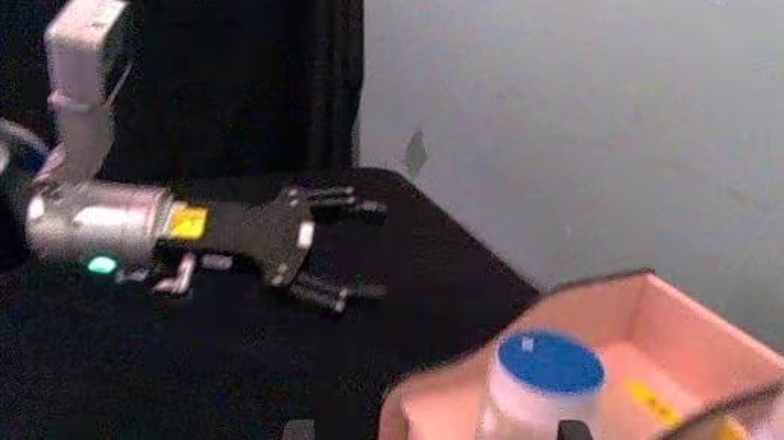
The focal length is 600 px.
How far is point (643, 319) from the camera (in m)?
0.39
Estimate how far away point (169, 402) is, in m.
0.44
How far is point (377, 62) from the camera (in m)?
0.94
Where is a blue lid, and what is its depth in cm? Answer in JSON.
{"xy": [544, 360], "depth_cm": 28.8}
